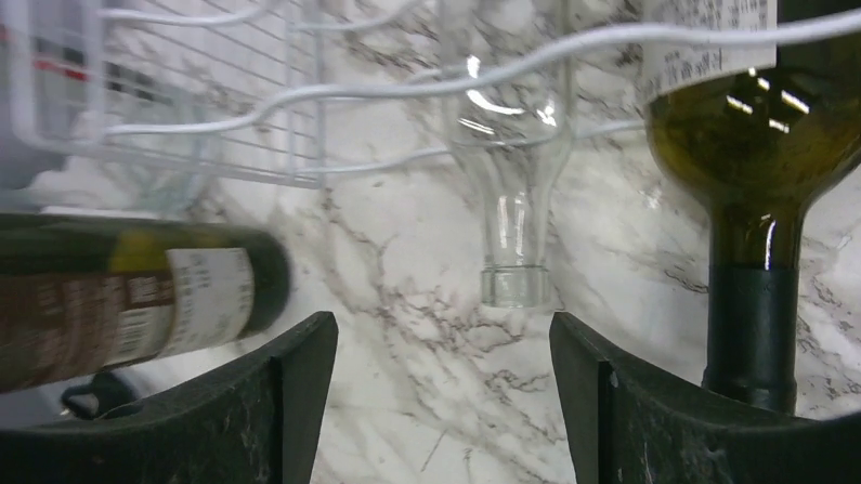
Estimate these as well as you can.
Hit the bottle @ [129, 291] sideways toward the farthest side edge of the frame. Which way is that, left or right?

Right

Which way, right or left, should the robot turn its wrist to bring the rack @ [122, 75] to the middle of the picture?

Left

